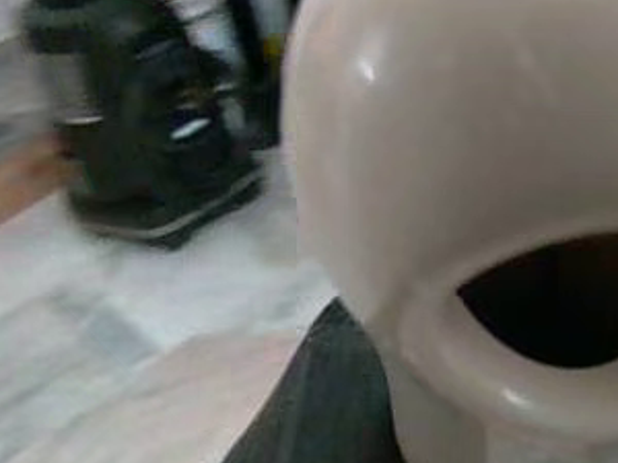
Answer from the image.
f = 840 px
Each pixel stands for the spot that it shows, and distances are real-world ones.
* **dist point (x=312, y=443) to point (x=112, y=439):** 1.09 metres
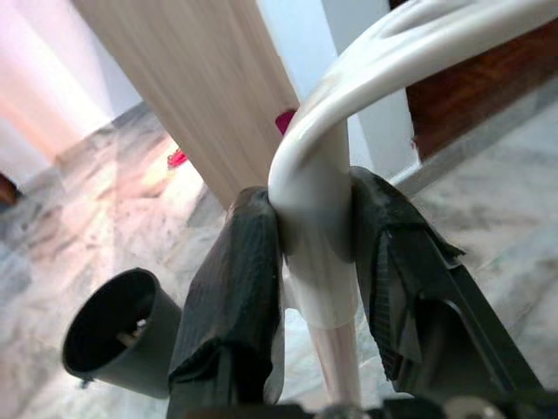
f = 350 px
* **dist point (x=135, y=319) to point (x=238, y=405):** 0.98 metres
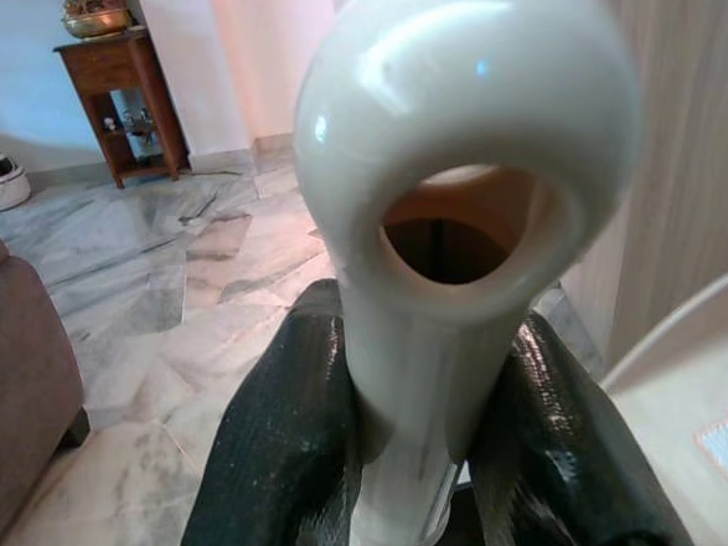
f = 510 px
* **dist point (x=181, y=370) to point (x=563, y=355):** 1.22 metres
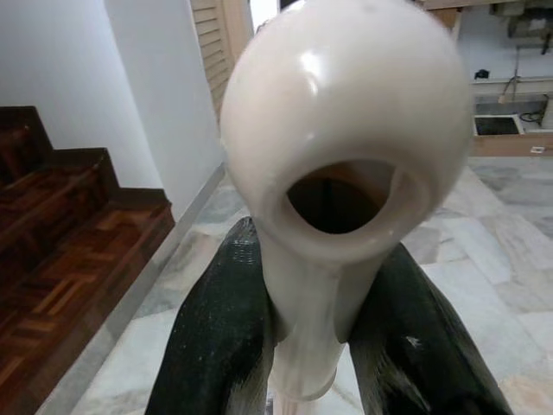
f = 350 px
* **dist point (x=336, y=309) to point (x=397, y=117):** 0.03 metres
